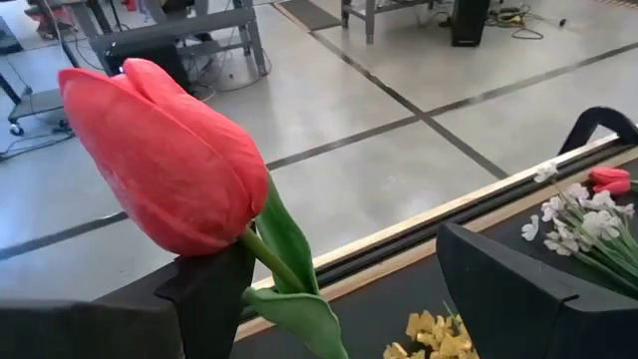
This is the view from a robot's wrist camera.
Q1. Robot, how far up or down in your own frame do you need to shift to line up with the red tulip at 177,160? (Unit: cm) No need to be exact.
A1. To bring the jaws onto the red tulip at 177,160 vertically in the wrist view, the gripper should travel 3 centimetres up.

Q2. Please say if the green stem at 249,238 is on the left or right of the tool.
A2. With the gripper as reference, the green stem at 249,238 sits to the left.

Q3. Give the lateral move that would center the gripper on the red tulip at 177,160. (Unit: cm) No need to be exact.
A3. The side-to-side move that centers the gripper on the red tulip at 177,160 is 4 centimetres to the left.

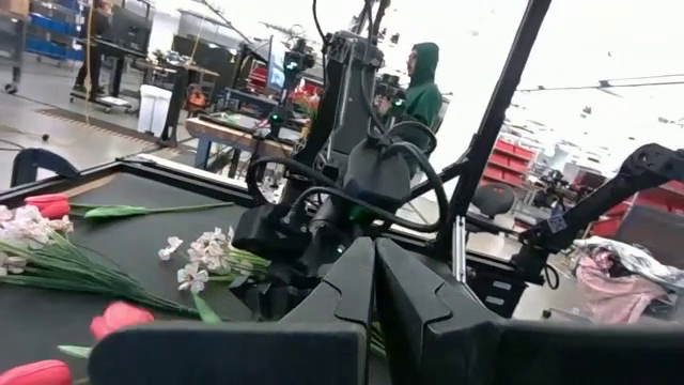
Q4. Robot, how far up or down in your own frame do you need to shift to line up with the bloom at 193,277? (Unit: cm) No need to be exact.
A4. To bring the jaws onto the bloom at 193,277 vertically in the wrist view, the gripper should travel 19 centimetres down.

Q5. Please say if the bloom at 193,277 is on the left or right of the tool.
A5. With the gripper as reference, the bloom at 193,277 sits to the left.

